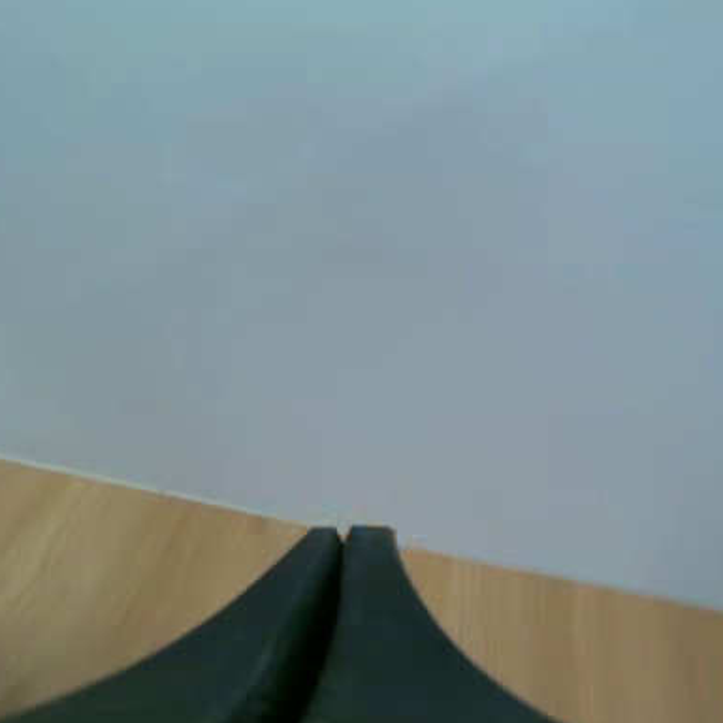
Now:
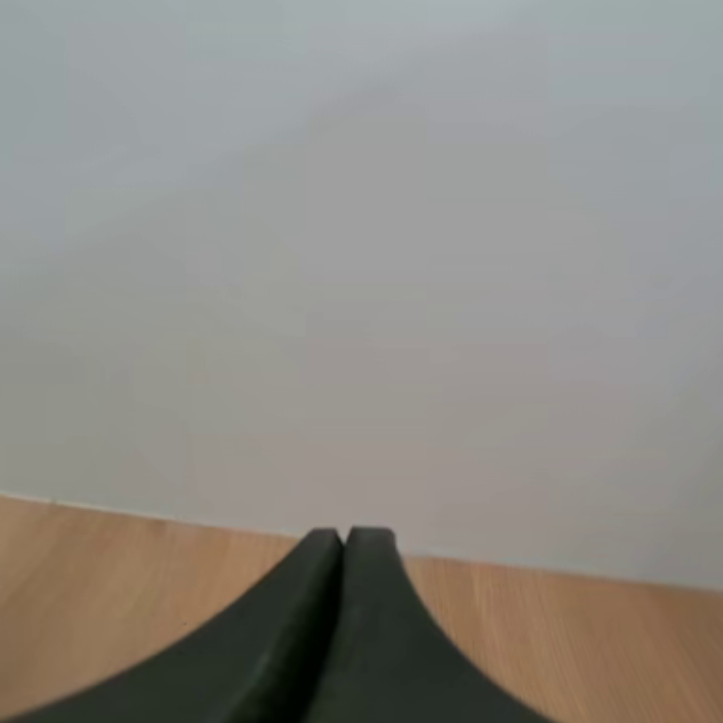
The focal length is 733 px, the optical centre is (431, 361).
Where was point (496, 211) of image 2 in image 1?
[631, 239]
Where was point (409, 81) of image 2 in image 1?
[530, 84]
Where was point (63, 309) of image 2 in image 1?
[154, 322]
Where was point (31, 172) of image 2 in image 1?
[105, 186]
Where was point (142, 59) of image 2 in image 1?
[209, 61]
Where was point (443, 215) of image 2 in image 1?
[565, 242]
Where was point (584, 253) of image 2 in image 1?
out of view
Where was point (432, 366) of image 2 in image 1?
[543, 397]
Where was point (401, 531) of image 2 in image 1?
[503, 544]
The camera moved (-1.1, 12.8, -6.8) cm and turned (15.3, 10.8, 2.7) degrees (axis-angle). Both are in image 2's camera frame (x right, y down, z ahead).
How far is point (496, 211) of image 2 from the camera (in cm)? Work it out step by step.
In image 1: (631, 239)
Lens distortion: small
Without the rotation = (631, 239) rotated by (-15.3, -10.8, -2.7) degrees = (485, 432)
Parallax in y = 432 - 211 = 221 px
Pixels from centre = 432 - 361 = 71 px
Depth = (focal length · move down - pixels from centre · move ahead) / parallax = (733 · 12.8 - 71 · (-6.8)) / 221 = (9382.4 - (-482.8)) / 221 = 9865.2 / 221 = 44.6 cm
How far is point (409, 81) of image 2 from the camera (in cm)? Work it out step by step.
In image 1: (530, 84)
Lens distortion: small
Without the rotation = (530, 84) rotated by (-15.3, -10.8, -2.7) degrees = (381, 292)
Parallax in y = 292 - 81 = 211 px
Pixels from centre = 292 - 361 = -69 px
Depth = (focal length · move down - pixels from centre · move ahead) / parallax = (733 · 12.8 - (-69) · (-6.8)) / 211 = (9382.4 - 469.2) / 211 = 8913.2 / 211 = 42.2 cm
